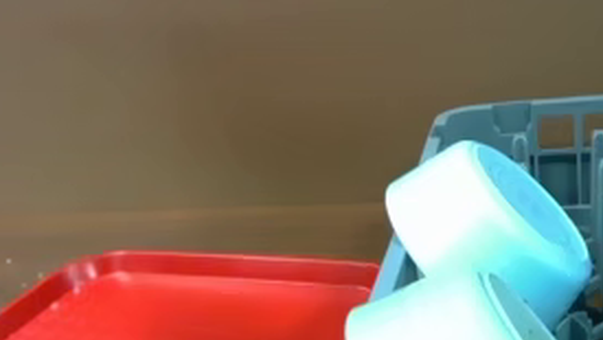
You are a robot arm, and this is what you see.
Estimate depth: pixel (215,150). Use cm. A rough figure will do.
69 centimeters
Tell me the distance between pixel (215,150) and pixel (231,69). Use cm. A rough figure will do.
8 centimeters
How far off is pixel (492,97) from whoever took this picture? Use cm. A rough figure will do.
58 centimeters
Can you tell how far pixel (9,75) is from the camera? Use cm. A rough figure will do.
73 centimeters
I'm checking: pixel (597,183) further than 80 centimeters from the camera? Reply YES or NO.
NO
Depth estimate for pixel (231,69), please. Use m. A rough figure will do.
0.65 meters
